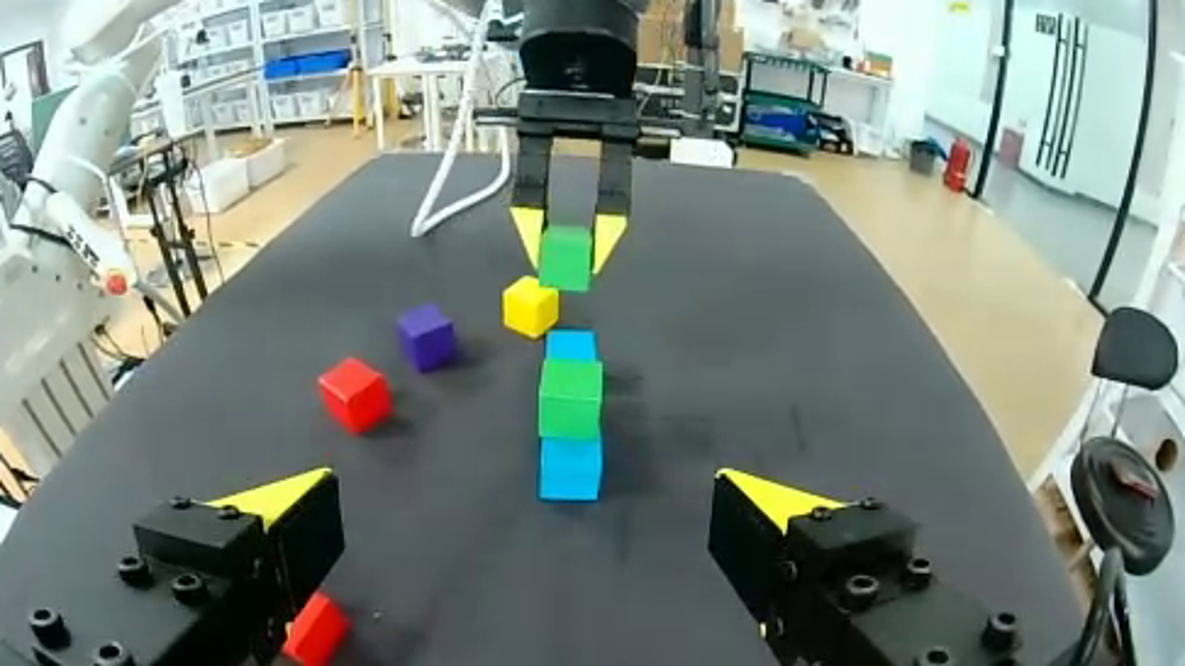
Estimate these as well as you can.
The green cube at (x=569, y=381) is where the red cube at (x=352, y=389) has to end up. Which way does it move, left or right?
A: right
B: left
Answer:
A
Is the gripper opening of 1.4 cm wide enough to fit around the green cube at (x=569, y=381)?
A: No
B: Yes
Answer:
A
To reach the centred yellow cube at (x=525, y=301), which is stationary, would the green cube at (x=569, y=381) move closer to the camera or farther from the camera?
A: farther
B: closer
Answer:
A
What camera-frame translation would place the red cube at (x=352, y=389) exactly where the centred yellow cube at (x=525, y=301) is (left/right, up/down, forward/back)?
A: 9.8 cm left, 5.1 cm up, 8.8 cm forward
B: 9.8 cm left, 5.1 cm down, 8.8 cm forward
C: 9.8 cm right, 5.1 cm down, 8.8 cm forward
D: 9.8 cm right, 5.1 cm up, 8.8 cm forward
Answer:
D
